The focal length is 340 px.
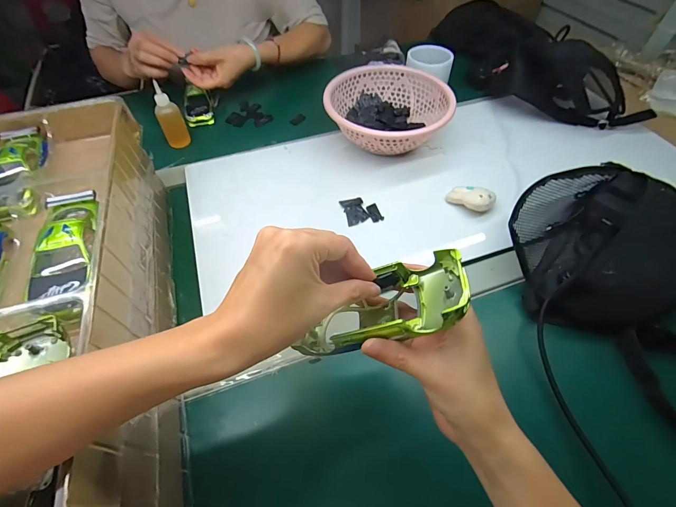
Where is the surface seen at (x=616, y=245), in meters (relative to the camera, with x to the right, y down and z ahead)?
(0.316, -0.009, 0.382)

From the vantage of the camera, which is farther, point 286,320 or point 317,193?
point 317,193

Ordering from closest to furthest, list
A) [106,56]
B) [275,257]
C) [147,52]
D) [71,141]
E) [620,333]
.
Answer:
[275,257]
[620,333]
[71,141]
[147,52]
[106,56]

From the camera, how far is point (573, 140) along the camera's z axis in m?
0.59

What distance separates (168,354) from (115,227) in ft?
0.62

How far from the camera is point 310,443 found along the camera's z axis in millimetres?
362

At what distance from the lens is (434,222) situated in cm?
48.2

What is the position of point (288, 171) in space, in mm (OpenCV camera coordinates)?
(-80, -131, 542)

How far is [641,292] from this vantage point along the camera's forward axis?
361 mm

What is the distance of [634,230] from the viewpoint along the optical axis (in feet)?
1.23

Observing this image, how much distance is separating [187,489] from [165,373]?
192mm

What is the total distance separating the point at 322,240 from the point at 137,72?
619mm

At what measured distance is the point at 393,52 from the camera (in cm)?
75.3

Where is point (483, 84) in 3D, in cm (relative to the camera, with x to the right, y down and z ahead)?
(29.6, -34.4, 68.6)

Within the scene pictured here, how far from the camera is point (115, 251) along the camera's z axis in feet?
0.96

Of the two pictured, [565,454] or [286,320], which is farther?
[565,454]

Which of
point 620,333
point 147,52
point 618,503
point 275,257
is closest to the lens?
point 275,257

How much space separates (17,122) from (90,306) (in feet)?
1.11

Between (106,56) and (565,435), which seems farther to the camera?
(106,56)

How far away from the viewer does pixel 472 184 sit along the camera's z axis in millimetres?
529

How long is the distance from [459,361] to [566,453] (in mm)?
206

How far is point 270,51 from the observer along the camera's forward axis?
2.137 feet

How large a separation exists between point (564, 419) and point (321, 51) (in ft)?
2.59
